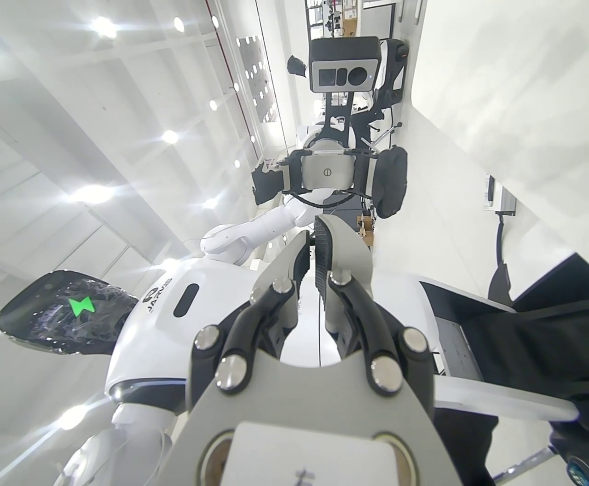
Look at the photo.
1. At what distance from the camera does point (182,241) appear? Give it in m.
4.700 metres
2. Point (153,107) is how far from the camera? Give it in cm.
400.0 centimetres
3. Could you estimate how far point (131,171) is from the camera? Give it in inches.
146.4 inches
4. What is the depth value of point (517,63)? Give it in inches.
9.5 inches
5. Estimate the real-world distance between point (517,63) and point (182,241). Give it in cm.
552.3 centimetres
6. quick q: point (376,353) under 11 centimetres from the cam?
yes
